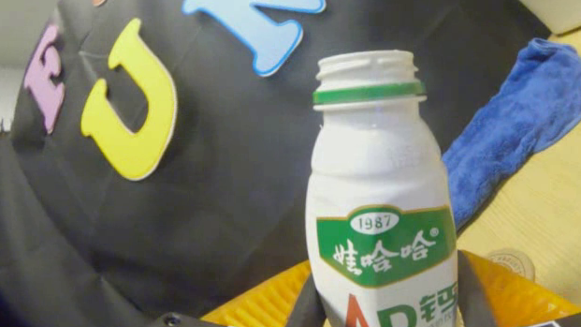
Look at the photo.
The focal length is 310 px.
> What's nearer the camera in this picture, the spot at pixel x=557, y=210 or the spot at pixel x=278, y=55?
the spot at pixel x=557, y=210
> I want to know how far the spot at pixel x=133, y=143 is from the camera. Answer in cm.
around 56.4 cm
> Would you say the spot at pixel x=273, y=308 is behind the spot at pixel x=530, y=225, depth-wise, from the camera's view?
no
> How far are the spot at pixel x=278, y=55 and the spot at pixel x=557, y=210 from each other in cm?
around 45.1 cm
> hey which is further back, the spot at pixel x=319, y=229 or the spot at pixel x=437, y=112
the spot at pixel x=437, y=112
